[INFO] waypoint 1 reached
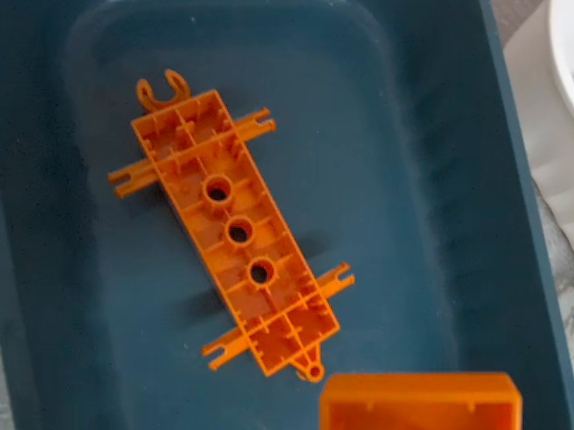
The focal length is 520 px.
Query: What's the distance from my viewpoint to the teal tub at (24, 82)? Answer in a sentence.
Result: It's roughly 18.7 centimetres from the lens.
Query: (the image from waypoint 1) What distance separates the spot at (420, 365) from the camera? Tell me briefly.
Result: About 22.4 centimetres from the camera.
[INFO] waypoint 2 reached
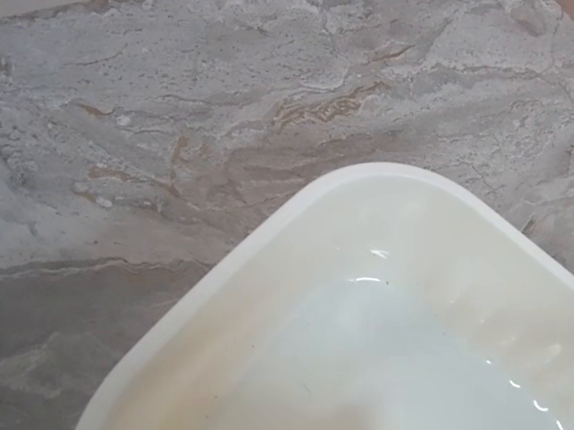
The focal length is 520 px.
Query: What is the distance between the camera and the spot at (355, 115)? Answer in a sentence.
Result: The camera is 28.9 centimetres from the spot at (355, 115).
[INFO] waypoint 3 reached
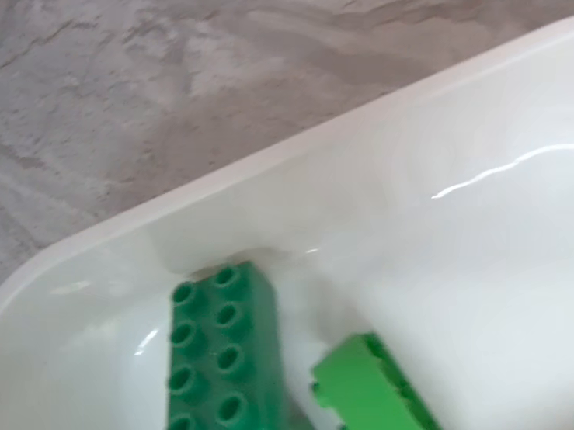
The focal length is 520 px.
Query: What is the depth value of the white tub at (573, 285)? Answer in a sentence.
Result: I'd estimate 17.3 centimetres.
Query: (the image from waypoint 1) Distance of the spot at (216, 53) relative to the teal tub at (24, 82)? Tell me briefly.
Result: Best guess: 7.2 centimetres.
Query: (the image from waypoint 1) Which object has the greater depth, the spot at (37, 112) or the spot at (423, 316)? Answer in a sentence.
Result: The spot at (423, 316) is farther.
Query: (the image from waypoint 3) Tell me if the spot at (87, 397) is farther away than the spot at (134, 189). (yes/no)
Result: no
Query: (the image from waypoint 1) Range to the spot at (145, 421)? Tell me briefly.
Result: Maybe 20.4 centimetres.
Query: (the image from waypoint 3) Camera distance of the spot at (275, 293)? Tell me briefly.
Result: 20.7 centimetres or so.
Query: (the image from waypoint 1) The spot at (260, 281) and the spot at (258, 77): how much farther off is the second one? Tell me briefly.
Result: Looks like 3.1 centimetres.
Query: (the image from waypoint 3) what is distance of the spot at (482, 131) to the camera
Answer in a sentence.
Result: It's 16.5 centimetres away.
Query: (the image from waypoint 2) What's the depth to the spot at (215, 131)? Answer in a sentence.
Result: The spot at (215, 131) sits about 27.0 centimetres away.
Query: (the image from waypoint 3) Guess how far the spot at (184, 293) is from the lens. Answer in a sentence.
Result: The camera is 20.1 centimetres from the spot at (184, 293).
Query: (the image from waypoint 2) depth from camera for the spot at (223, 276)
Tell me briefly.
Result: About 16.1 centimetres from the camera.
